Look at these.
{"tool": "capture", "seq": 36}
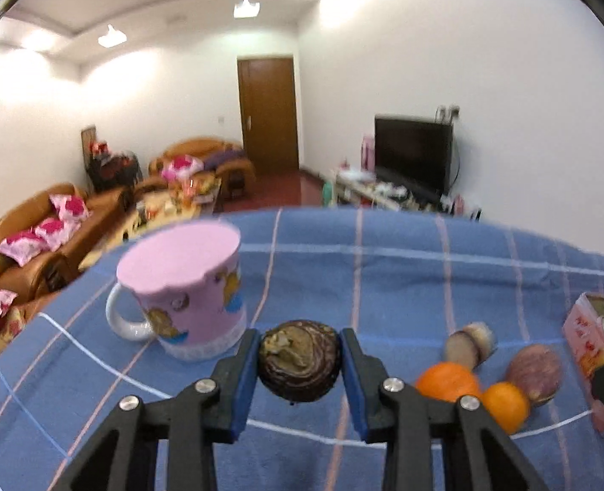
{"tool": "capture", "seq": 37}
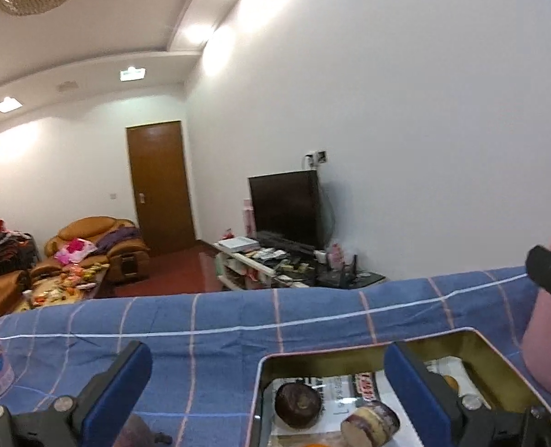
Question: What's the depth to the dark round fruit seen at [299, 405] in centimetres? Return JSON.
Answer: {"value_cm": 17.5}

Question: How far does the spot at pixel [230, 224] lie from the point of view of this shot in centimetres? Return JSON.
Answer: {"value_cm": 316.5}

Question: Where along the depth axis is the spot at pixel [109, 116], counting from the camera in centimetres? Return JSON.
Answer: {"value_cm": 359.1}

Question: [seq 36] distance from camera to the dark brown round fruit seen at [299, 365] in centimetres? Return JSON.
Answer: {"value_cm": 9.5}

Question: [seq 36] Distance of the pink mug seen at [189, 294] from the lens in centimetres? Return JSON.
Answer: {"value_cm": 15.9}

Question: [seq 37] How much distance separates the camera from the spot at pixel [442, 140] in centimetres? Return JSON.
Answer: {"value_cm": 95.0}

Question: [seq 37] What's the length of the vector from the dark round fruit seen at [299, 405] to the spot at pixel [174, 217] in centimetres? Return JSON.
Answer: {"value_cm": 441.5}

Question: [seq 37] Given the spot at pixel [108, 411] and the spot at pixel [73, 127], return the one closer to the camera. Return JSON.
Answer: {"value": "spot at pixel [108, 411]"}

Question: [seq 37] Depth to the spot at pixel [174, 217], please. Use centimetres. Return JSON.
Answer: {"value_cm": 427.3}

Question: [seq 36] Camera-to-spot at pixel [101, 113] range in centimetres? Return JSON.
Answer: {"value_cm": 285.0}

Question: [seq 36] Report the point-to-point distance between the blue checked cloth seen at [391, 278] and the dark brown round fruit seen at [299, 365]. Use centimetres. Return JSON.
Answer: {"value_cm": 17.5}

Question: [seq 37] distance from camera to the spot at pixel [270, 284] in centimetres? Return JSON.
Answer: {"value_cm": 160.9}

